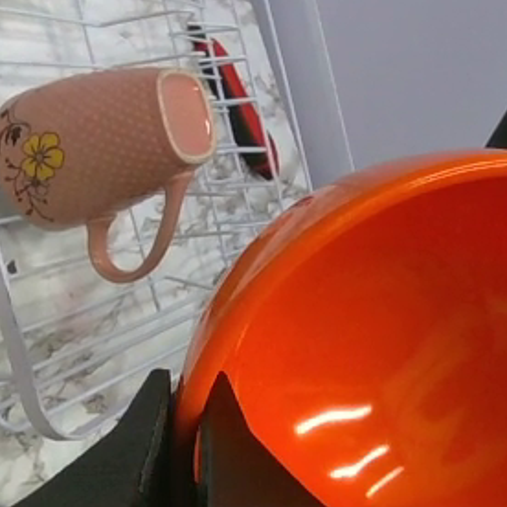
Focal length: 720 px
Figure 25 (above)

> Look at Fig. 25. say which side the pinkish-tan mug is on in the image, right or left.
Left
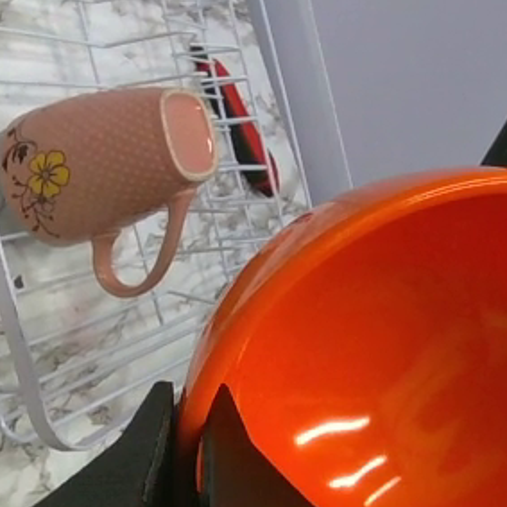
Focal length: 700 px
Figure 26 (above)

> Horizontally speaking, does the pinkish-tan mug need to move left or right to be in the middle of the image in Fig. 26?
Right
